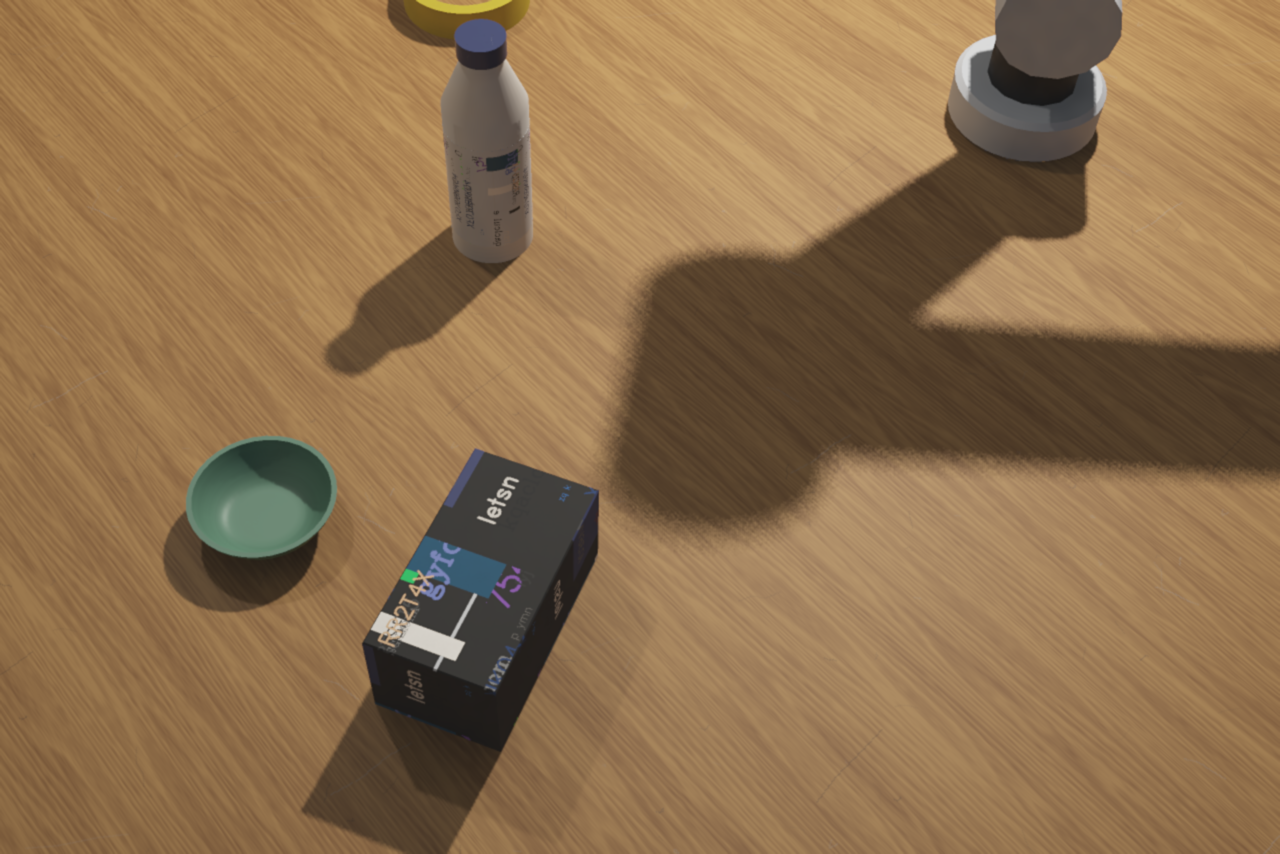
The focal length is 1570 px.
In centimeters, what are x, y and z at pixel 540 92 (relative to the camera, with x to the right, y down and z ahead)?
(-7.1, -23.9, 112.3)

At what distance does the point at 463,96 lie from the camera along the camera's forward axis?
922 mm

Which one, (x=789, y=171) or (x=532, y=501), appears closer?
(x=532, y=501)

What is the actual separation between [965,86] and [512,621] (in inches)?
21.16

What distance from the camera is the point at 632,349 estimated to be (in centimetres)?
97.7

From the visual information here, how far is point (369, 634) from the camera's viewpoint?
774 millimetres

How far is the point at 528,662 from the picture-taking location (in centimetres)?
80.1

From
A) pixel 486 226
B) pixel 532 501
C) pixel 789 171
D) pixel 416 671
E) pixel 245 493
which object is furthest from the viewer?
pixel 789 171

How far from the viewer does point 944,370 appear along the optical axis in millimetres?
974

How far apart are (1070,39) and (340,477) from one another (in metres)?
0.542

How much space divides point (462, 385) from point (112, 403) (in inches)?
8.21

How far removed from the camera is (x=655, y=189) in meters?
1.065

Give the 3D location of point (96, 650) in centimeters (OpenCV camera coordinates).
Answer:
(-29.0, 11.9, 83.6)

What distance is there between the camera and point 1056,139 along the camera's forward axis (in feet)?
3.521

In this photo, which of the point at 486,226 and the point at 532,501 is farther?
the point at 486,226

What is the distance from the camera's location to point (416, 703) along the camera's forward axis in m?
0.800

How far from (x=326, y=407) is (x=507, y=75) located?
0.738 feet
